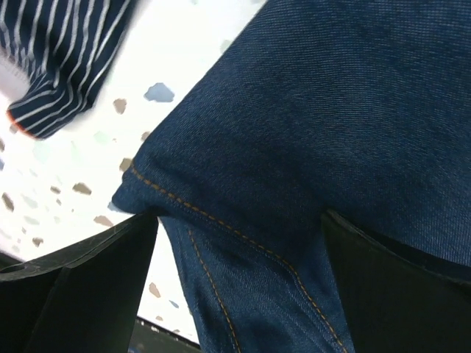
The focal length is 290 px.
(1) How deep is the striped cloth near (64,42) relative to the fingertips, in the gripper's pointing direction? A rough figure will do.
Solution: 0.07 meters
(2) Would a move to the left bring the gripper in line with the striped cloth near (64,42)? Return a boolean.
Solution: True
